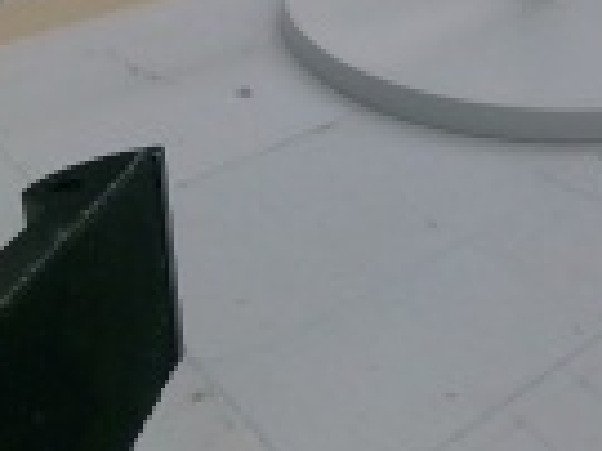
Give the range difference of the spot at [465, 140] relative to the spot at [64, 314]. Give it in inches. Digits only.
9.3
Tell me how far into the scene the spot at [501, 229] sits, measured from the camera. Give it in inches. Digits only.
10.9
Report the depth value at the spot at [42, 42]. Give it in inches. Digits only.
15.7
i need the depth for the spot at [100, 404]
Give it in inches. Digits only.
3.6
Could you estimate how far the spot at [590, 265] is from the camera (inches)? Digits only.
10.3
